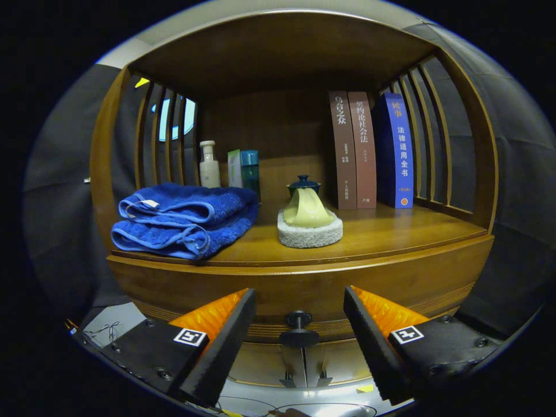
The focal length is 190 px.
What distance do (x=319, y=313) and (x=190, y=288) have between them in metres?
0.13

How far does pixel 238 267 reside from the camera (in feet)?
0.54

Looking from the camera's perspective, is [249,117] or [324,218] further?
[249,117]

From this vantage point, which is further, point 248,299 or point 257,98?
point 257,98

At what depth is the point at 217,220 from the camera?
200 millimetres

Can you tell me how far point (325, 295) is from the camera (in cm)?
14.2

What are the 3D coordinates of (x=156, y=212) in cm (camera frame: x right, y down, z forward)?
(-15.4, 0.4, 20.3)

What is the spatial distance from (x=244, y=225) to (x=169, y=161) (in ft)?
0.85

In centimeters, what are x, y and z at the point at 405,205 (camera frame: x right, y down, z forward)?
(23.6, -0.9, 29.6)

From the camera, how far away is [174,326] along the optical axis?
6.7 cm

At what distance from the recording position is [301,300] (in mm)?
144

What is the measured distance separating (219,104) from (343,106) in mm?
374

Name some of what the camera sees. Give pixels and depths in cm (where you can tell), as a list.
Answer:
- white bottle (209,164): 39.0 cm
- teal bottle (249,168): 38.4 cm
- folded blue towel (184,217): 19.4 cm
- countertop (387,234): 18.9 cm
- dark lidded pot (303,185)

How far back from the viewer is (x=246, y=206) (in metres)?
0.29

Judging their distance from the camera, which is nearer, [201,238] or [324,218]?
[201,238]

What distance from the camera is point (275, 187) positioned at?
50.6 centimetres

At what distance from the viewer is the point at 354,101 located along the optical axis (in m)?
0.28

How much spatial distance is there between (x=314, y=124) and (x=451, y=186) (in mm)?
376
